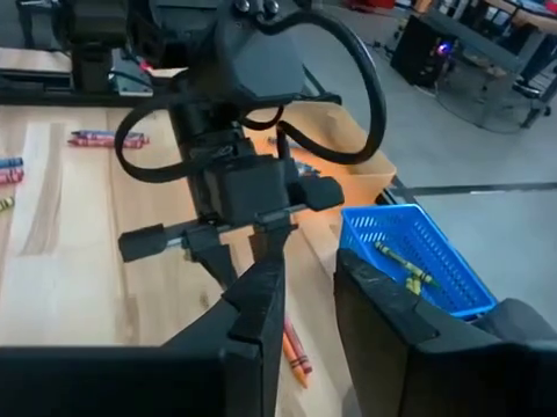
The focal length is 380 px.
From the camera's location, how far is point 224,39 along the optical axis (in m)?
0.224

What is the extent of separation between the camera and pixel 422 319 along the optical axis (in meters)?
0.067

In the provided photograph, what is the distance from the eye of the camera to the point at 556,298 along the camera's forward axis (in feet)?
5.675

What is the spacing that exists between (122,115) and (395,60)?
337.8 centimetres

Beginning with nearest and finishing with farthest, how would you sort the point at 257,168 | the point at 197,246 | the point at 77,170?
the point at 257,168 → the point at 197,246 → the point at 77,170

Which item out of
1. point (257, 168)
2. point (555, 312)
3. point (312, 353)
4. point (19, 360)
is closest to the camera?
point (19, 360)

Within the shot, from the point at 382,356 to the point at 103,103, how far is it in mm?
599

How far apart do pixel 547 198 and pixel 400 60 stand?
5.672 ft

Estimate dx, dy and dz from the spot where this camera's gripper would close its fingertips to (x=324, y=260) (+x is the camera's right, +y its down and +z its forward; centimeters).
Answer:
(4.3, 4.3, 33.6)

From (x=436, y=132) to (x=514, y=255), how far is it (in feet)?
3.927

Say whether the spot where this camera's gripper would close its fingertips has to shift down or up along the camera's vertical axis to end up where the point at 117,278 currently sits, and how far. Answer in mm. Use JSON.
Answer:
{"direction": "down", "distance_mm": 50}

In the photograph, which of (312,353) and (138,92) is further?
(138,92)

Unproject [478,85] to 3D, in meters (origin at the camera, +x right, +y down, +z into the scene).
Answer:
(1.861, -1.149, 3.464)

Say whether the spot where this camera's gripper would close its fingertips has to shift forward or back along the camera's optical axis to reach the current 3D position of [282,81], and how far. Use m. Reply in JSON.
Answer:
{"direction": "forward", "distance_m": 0.129}

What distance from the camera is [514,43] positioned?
291.2 centimetres

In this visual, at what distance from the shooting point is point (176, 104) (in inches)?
11.51

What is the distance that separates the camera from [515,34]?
2897 mm

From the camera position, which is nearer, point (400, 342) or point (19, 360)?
point (19, 360)

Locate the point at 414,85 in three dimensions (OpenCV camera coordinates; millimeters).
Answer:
(1241, -1125, 3410)

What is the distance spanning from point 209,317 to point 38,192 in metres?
0.439

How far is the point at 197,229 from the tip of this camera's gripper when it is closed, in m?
0.190

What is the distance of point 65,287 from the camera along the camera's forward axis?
345 mm

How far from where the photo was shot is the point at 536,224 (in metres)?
2.159

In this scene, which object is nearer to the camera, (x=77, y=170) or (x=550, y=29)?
(x=77, y=170)

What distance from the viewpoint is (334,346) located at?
365 millimetres

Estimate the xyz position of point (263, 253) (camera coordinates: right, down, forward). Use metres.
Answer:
(-0.012, 0.037, 0.315)

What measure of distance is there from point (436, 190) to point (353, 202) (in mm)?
1869
